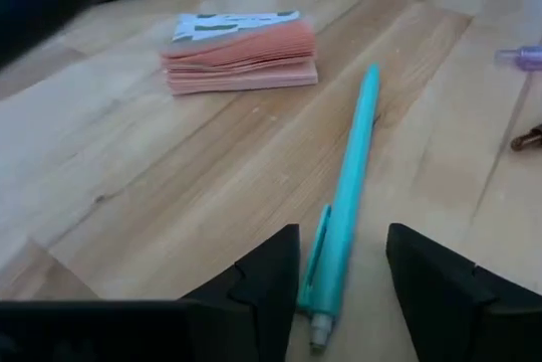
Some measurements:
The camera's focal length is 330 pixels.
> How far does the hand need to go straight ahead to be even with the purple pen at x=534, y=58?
10.0 cm
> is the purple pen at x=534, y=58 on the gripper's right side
yep
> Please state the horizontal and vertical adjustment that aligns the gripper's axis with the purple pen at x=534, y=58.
right by 11.3 cm / up by 6.0 cm
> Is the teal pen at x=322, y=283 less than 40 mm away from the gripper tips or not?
yep
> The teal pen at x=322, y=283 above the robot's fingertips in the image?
nope
